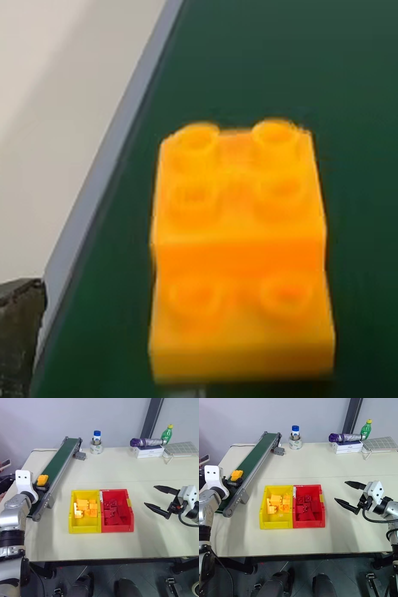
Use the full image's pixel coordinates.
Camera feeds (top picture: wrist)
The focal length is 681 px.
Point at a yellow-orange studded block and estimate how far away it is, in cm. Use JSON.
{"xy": [240, 249], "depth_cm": 11.3}
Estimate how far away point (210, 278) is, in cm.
11.6
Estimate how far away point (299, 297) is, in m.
0.112
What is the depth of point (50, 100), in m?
0.338
